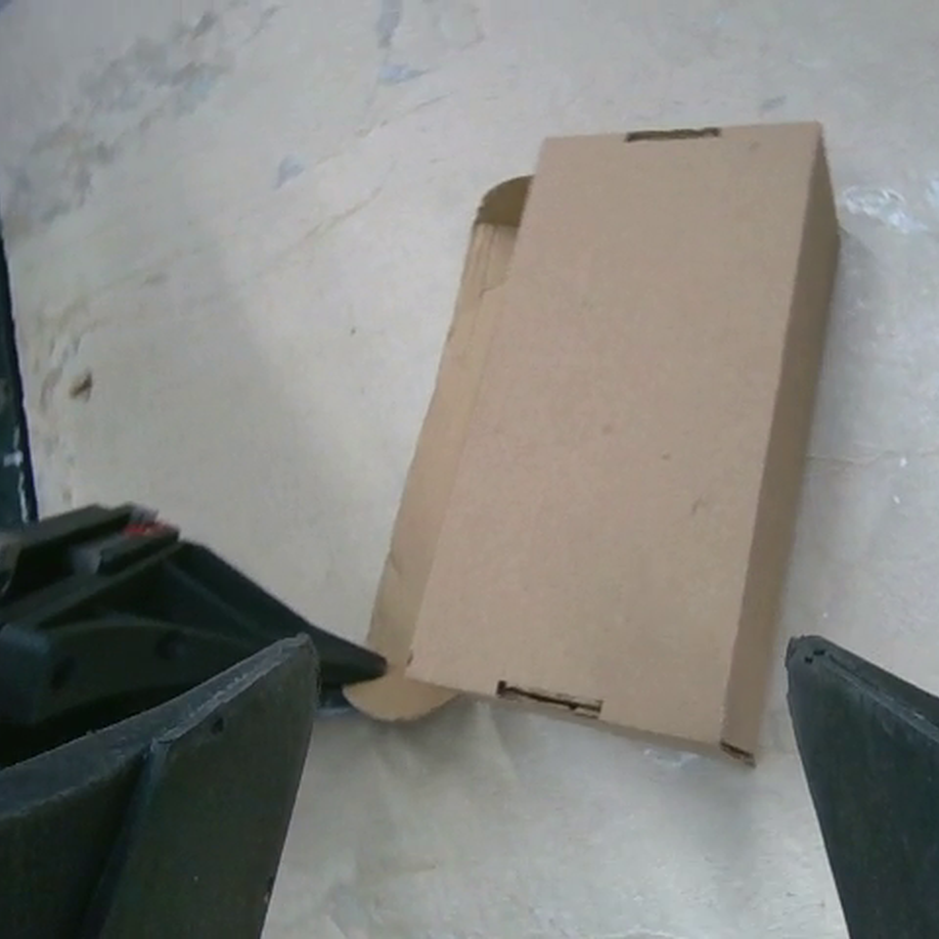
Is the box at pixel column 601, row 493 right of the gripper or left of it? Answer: Right
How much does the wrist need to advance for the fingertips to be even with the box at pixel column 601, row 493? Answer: About 2.9 inches
